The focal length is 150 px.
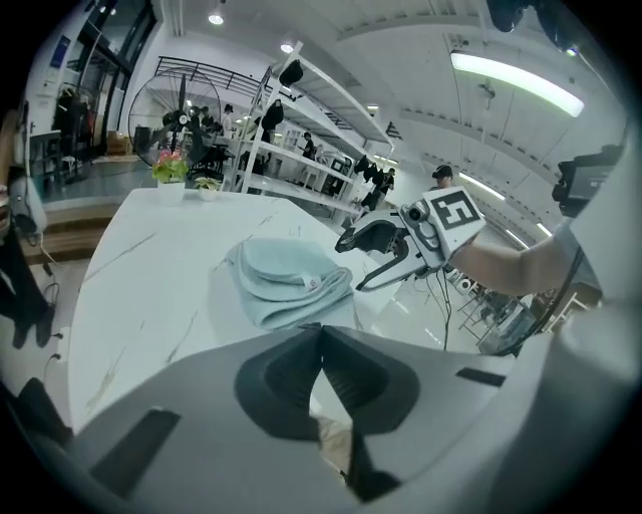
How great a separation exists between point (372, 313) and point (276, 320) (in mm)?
198

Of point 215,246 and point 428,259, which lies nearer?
point 428,259

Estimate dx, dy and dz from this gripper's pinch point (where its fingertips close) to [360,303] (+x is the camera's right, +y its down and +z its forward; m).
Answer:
(0.076, 0.052, 0.193)

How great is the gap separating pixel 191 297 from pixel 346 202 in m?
2.916

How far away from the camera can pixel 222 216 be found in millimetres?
383

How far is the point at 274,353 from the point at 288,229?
43.8 cm

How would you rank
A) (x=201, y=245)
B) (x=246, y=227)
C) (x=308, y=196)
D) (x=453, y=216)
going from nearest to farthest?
(x=453, y=216), (x=201, y=245), (x=246, y=227), (x=308, y=196)

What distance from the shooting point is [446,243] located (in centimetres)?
15.1

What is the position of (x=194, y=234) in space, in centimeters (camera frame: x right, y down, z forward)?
(-27.7, -4.1, 27.3)

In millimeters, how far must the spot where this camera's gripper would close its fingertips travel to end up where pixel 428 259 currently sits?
159

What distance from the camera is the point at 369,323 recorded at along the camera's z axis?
0.265 m

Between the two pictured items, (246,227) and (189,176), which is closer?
(246,227)

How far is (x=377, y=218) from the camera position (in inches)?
8.68

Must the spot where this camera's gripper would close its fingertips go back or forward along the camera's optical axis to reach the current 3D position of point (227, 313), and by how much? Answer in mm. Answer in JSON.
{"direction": "forward", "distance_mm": 68}

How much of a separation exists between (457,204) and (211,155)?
9.409ft

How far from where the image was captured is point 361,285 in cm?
18.6

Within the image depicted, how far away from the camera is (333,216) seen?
303.2cm

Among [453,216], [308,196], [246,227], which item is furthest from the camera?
[308,196]

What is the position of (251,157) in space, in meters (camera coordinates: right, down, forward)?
(-0.582, -0.808, 1.079)

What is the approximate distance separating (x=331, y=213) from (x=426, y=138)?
3.015m

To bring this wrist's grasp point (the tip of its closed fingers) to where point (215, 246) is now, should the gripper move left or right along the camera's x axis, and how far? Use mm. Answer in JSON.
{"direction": "left", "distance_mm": 226}

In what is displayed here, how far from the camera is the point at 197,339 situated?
132mm

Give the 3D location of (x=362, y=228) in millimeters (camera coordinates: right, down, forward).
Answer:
(63, -38, 220)

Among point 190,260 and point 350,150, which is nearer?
point 190,260

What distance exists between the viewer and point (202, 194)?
0.393 meters

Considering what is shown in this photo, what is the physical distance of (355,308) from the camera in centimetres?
28.3

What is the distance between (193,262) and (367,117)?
2.238 m
